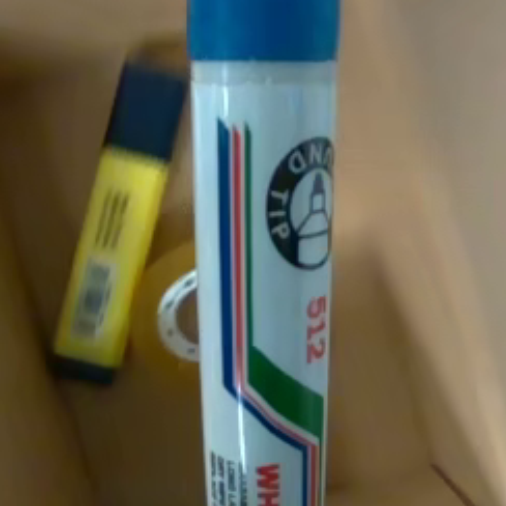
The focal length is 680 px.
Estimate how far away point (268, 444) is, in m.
0.07
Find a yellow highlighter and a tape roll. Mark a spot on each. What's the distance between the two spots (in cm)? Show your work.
Yellow highlighter: pixel (137, 142), depth ≈ 24.2 cm
Tape roll: pixel (164, 330), depth ≈ 24.8 cm
Difference in the image plane ≈ 6.9 cm
Depth difference = 24.8 - 24.2 = 0.6 cm
Distance = sqrt(difference in the image plane^2 + depth difference^2) = sqrt(6.9^2 + 0.6^2) = 6.9 cm
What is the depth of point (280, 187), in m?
0.07
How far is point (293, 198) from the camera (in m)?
0.07
